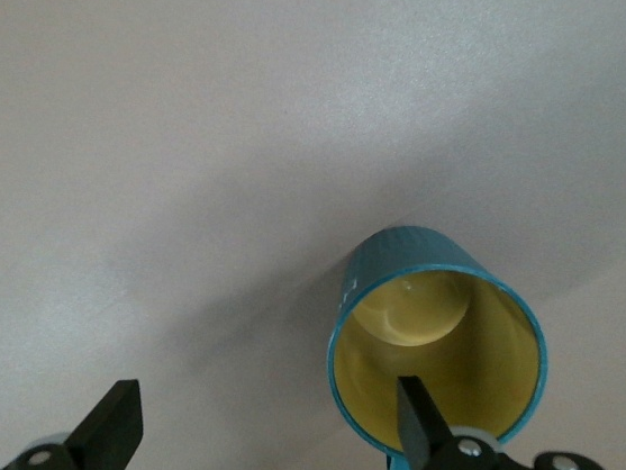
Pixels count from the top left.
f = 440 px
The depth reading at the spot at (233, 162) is 0.256 m.
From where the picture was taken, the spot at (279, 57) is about 0.241 m away.
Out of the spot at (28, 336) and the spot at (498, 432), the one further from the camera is the spot at (28, 336).
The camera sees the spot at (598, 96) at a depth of 0.230 m.
